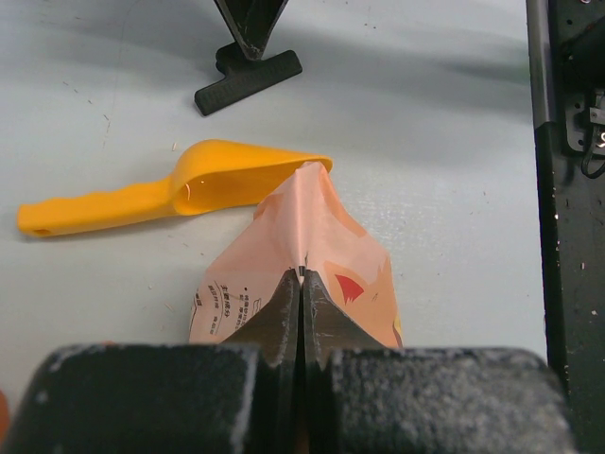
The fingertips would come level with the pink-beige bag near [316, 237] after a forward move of 1.8cm.
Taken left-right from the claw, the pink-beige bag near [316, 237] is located 0.6cm to the right.
